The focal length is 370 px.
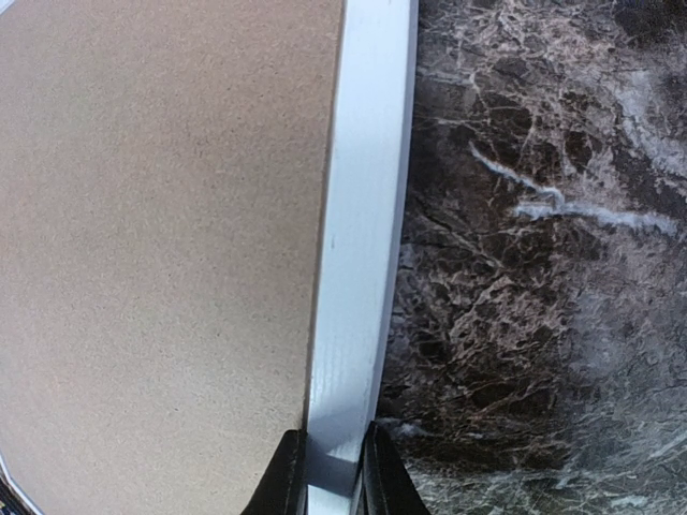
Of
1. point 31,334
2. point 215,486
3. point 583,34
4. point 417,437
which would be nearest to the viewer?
point 583,34

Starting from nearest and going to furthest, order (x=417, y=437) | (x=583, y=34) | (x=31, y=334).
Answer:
(x=583, y=34), (x=417, y=437), (x=31, y=334)

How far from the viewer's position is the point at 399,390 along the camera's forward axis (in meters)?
0.096

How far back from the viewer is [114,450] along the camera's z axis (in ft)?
0.449

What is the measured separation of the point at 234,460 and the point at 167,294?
61 mm

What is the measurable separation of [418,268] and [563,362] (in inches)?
1.84

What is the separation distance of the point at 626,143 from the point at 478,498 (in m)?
0.109

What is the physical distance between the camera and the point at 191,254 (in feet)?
0.339

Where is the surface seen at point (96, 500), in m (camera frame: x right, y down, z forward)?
(-0.142, 0.144, 0.154)

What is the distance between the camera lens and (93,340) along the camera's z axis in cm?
12.7

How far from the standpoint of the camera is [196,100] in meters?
0.097

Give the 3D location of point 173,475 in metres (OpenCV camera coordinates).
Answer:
(-0.066, 0.089, 0.123)

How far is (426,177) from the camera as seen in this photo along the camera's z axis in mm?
88

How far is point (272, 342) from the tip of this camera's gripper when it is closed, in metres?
0.034

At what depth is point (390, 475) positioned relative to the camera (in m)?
0.066

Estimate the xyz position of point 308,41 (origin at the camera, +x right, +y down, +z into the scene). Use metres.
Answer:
(-0.007, -0.058, 0.087)

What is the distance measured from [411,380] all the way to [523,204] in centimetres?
5.4

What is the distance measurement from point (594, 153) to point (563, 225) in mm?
20

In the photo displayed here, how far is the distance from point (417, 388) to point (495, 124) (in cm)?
7.2

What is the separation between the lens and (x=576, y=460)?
8.0 cm

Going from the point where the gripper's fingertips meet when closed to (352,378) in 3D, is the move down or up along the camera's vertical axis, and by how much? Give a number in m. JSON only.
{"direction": "up", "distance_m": 0.023}

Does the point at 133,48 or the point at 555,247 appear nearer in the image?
the point at 555,247

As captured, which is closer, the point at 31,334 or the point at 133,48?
the point at 133,48

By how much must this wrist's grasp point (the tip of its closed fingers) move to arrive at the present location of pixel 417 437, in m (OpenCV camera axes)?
(0.024, 0.000, 0.002)

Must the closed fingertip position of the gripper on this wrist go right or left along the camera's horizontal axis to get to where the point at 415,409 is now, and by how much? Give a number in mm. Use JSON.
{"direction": "right", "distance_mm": 22}

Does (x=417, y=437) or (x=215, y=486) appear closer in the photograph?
(x=417, y=437)

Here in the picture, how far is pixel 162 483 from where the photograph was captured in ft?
0.417
